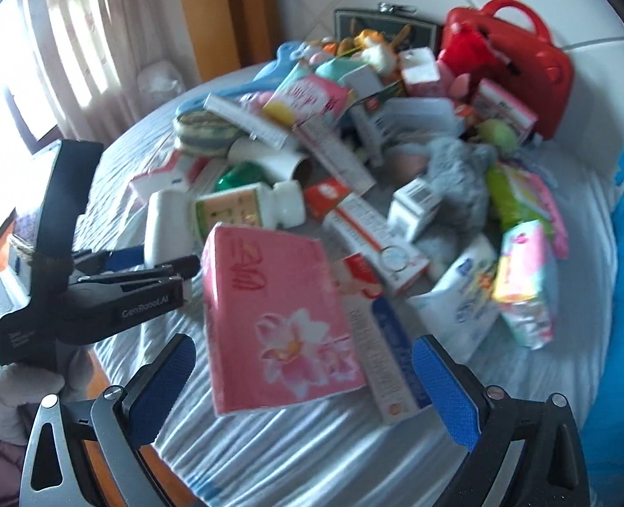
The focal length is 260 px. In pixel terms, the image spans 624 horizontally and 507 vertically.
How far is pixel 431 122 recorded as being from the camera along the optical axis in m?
0.245

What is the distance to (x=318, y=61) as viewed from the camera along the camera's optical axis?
304mm

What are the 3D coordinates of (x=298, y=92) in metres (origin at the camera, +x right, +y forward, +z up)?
(-0.013, 0.251, 0.176)

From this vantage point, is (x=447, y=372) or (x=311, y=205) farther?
(x=311, y=205)

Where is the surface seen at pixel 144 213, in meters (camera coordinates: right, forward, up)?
(-0.221, 0.295, 0.054)

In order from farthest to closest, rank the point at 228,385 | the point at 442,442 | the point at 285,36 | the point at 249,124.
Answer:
1. the point at 285,36
2. the point at 249,124
3. the point at 442,442
4. the point at 228,385

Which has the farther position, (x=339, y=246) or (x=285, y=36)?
(x=285, y=36)

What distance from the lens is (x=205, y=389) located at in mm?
177

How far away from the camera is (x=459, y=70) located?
309 mm

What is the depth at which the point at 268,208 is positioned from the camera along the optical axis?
0.228 metres

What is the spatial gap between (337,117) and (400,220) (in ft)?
0.443

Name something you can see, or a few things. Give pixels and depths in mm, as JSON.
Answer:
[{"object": "white roll", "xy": [165, 223], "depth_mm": 201}, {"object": "grey plush toy", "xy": [455, 167], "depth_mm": 206}]

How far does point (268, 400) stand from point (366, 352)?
78 millimetres

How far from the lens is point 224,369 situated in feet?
0.380

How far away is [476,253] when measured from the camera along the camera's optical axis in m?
0.196

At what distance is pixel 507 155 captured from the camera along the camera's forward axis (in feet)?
0.915

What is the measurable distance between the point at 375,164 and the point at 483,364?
0.245m

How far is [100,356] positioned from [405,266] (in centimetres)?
30.7
